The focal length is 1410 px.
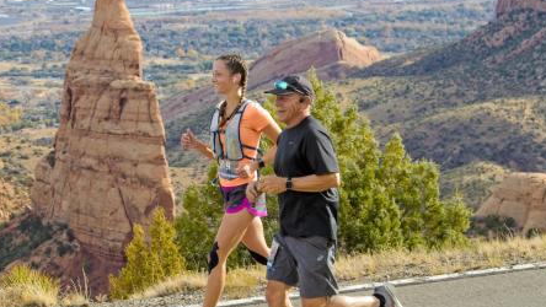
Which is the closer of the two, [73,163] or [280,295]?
[280,295]

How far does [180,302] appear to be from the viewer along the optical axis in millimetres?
13386

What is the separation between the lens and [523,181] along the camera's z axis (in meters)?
45.1

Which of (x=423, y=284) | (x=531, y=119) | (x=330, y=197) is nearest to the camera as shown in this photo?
(x=330, y=197)

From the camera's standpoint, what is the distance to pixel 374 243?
25708mm

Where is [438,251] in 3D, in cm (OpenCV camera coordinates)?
(190, 113, 1630)

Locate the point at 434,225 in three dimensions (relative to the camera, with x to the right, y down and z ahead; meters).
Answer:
(3.61, 1.61, 31.67)

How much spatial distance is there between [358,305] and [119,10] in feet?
120

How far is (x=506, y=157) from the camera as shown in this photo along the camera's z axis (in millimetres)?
73204

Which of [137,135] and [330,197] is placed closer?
[330,197]

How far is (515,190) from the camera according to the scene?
45.1 metres

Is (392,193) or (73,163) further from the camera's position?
(73,163)

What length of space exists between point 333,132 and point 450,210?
4.20 m

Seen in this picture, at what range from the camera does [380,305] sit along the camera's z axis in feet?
36.3

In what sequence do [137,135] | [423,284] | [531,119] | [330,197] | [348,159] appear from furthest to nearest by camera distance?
[531,119], [137,135], [348,159], [423,284], [330,197]

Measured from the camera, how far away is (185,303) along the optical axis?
43.6 feet

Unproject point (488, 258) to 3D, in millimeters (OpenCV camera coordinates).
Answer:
(2291, 1117, 15071)

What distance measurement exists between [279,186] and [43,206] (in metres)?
38.5

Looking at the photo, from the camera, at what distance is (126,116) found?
4519 centimetres

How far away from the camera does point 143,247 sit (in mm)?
30314

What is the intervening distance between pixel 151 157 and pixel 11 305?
31.2m

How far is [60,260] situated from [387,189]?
56.5ft

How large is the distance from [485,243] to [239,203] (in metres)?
5.57
